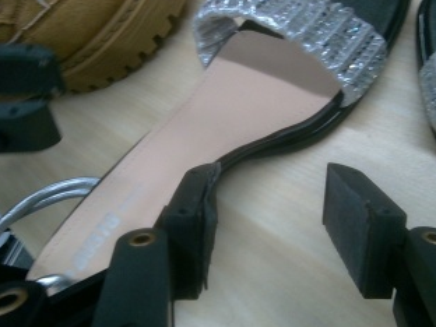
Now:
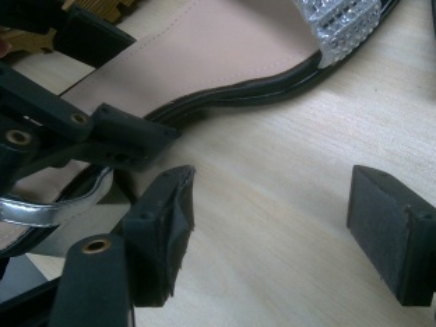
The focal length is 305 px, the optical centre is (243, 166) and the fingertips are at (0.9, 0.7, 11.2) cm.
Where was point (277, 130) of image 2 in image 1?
[294, 178]
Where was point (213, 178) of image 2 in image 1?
[237, 222]
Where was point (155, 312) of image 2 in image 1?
out of view
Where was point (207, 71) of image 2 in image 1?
[244, 126]
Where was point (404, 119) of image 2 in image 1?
[395, 164]
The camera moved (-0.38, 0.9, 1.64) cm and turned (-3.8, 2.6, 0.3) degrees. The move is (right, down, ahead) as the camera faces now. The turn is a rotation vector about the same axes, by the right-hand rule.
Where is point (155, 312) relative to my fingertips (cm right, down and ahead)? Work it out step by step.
Match in image 1: out of view, so can't triangulate
Estimated depth ≈ 14.7 cm
Right of the camera = (x - centre x) × depth / focal length = (155 - 243) × 14.7 / 305 = -4.2 cm
Down from the camera = (y - centre y) × depth / focal length = (312 - 166) × 14.7 / 305 = 7.0 cm
From the fingertips = (right, down, depth) - fingertips = (-4.2, 7.0, 14.7) - (0.9, 0.7, 11.2) = (-5.1, 6.3, 3.5) cm
Is that point where the fingertips would close? no
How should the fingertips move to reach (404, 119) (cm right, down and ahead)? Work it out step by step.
Match in image 1: (395, 164)
Lens distortion: small
With the camera's turn undone = (395, 164) rotated by (3.8, -2.6, -0.3) degrees = (378, 143)
Disparity in x = 378 - 404 = -26 px
Pixels from centre = 378 - 243 = 135 px
Depth = (focal length × move right - pixels from centre × move ahead) / disparity = (305 × (-0.38) - 135 × 1.64) / (-26) = (-115.9 - 221.4) / (-26) = -337.3 / (-26) = 13.0 cm
Right of the camera = (x - centre x) × depth / focal length = (404 - 243) × 13.0 / 305 = 6.9 cm
Down from the camera = (y - centre y) × depth / focal length = (119 - 166) × 13.0 / 305 = -2.0 cm
From the fingertips = (right, down, depth) - fingertips = (6.9, -2.0, 13.0) - (0.9, 0.7, 11.2) = (6.0, -2.7, 1.8) cm
Is that point where the fingertips would close? no
